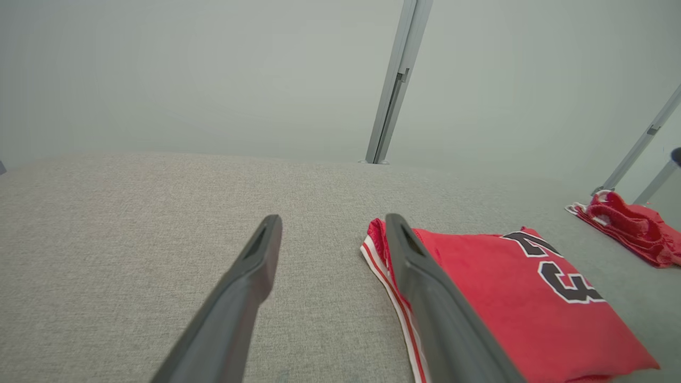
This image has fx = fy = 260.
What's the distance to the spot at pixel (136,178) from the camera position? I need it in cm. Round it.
33 cm.
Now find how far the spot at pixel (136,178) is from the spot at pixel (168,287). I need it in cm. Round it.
20 cm.
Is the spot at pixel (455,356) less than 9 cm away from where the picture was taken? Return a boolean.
True
